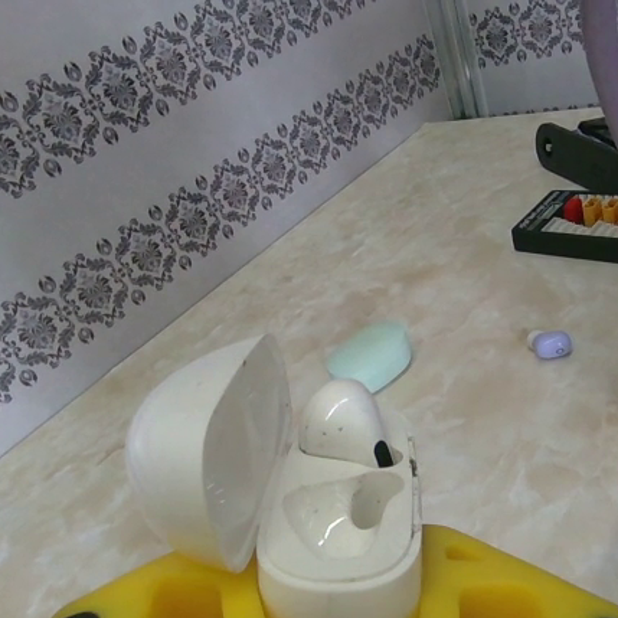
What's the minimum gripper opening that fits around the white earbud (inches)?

0.5 inches

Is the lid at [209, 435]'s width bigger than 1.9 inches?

No

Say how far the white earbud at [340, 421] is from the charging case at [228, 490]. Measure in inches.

0.9 inches

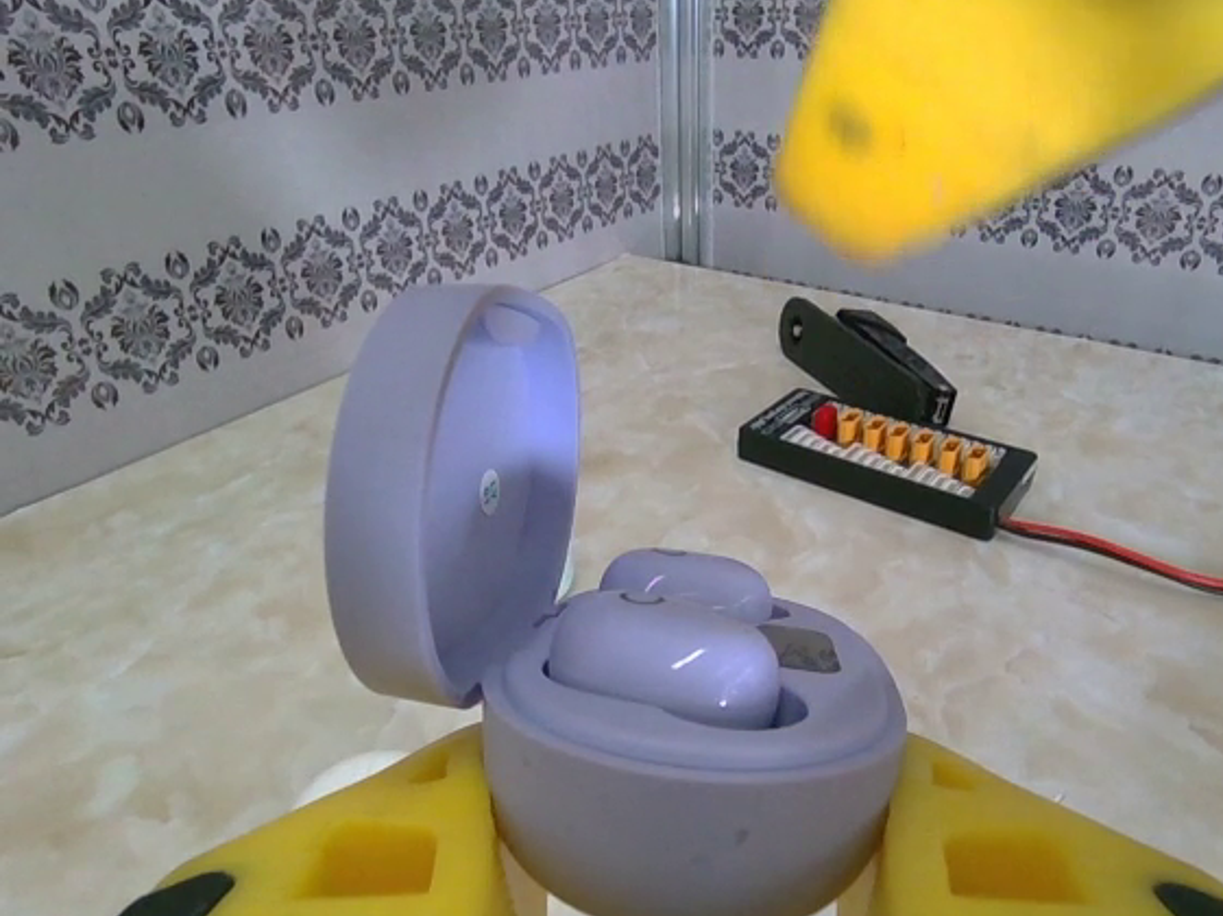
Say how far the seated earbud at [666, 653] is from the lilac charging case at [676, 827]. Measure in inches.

0.6 inches

